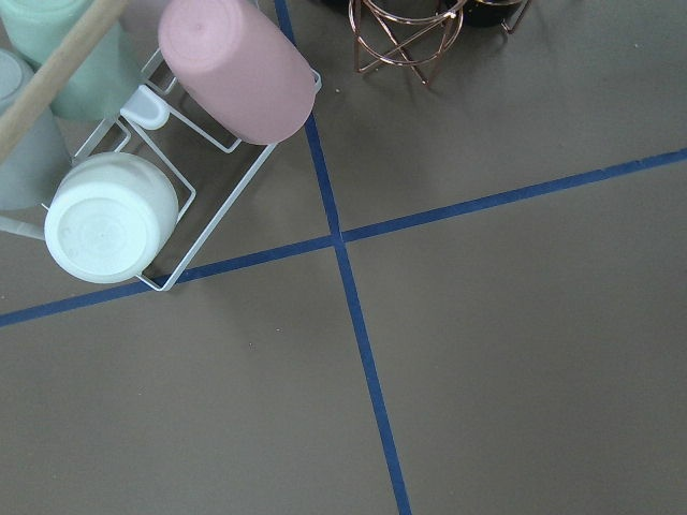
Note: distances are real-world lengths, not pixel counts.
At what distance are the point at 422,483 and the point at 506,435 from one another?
80 millimetres

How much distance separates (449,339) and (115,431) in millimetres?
289

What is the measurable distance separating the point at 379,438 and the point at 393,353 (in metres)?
0.07

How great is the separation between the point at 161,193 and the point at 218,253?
125 millimetres

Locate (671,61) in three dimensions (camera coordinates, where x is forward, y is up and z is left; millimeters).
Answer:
(434, 174, -286)

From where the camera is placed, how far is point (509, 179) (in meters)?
0.43

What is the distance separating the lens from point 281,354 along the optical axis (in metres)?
0.42

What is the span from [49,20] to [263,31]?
0.12m

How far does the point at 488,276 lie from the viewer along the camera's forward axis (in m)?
0.42

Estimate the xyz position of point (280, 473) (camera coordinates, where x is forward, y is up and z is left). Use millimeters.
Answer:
(412, -176, 52)

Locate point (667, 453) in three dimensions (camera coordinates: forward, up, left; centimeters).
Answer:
(40.9, -15.9, -26.6)

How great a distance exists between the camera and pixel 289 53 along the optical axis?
1.055ft

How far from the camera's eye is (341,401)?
41.6 centimetres

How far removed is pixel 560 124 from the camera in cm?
43.1

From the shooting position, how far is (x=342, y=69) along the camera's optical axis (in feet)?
1.44

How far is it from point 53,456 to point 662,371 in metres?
0.51

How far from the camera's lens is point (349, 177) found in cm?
43.0

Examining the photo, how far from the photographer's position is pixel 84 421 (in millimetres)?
417
